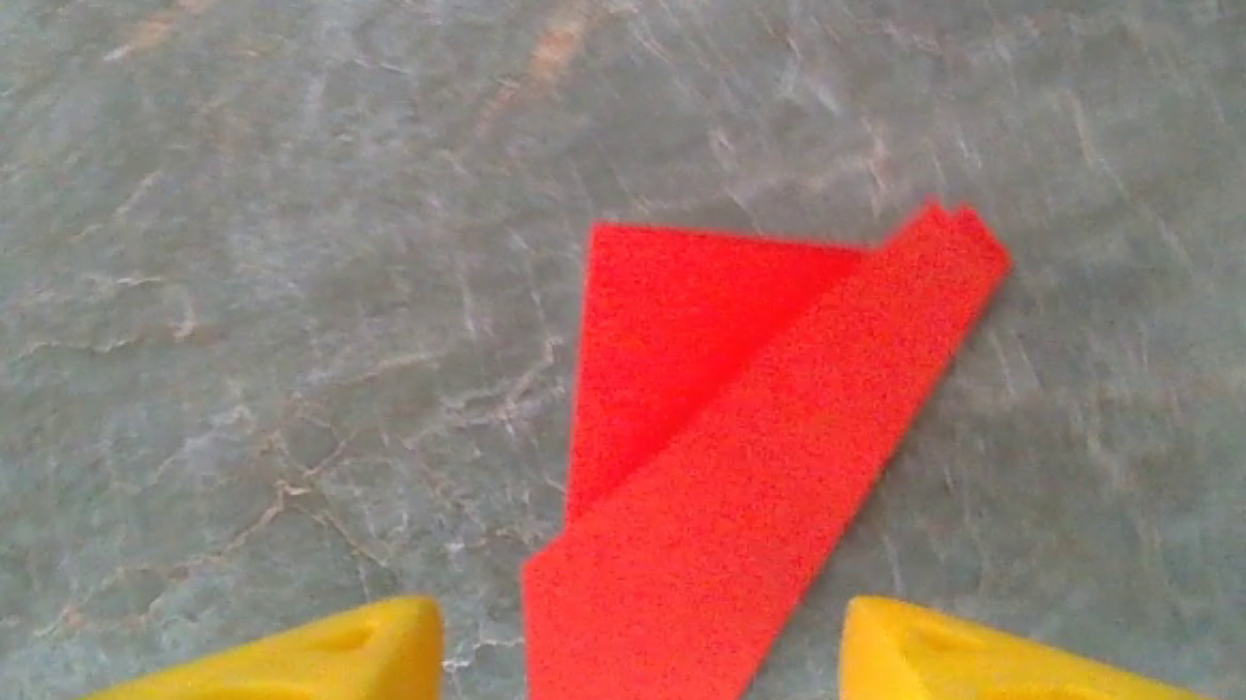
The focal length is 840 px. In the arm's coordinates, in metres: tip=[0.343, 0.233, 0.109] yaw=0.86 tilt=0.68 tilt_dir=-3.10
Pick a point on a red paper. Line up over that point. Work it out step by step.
Red paper: pixel (731, 442)
Going straight down, the gripper lands at: (849, 508)
Gap right in the picture ≈ -0.024 m
Gap up in the picture ≈ 0.012 m
Picture right, in the arm's axes = (cos(yaw), sin(yaw)) = (cos(0.86), sin(0.86)) = (0.652, 0.758)
Picture up, in the arm's axes = (-sin(yaw), cos(yaw)) = (-0.758, 0.652)
Move = gap right · picture right + gap up · picture up = -0.024 · (0.652, 0.758) + 0.012 · (-0.758, 0.652) = (-0.025, -0.010) m
Goal = tip + move = (0.343, 0.233) + (-0.025, -0.010) = (0.318, 0.223) m
Length of the move = √((-0.025)² + (-0.010)²) = 0.027 m
Lined up already (within 0.02 m)? 0.027 ≥ 0.02, so no
